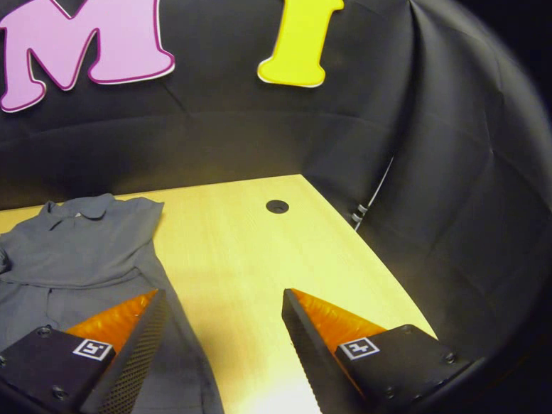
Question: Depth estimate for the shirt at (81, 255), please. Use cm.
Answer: 29.7 cm

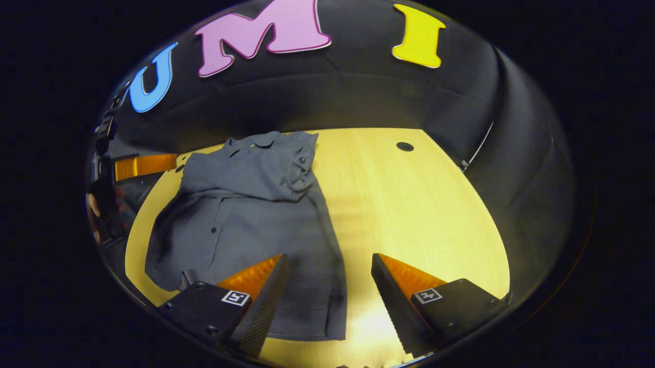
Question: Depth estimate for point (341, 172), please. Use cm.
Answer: 37.3 cm

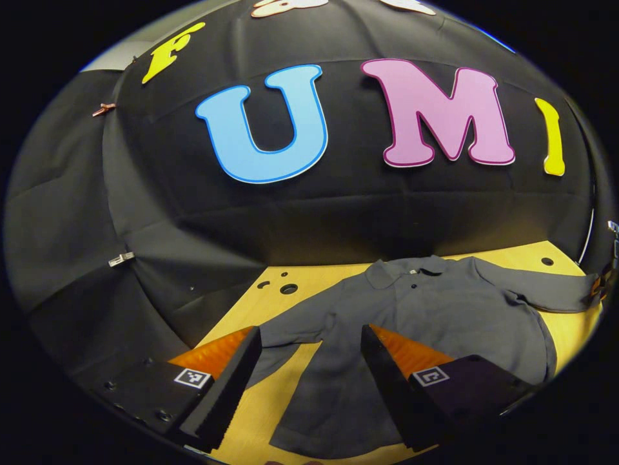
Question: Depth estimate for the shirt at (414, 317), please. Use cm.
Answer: 34.9 cm

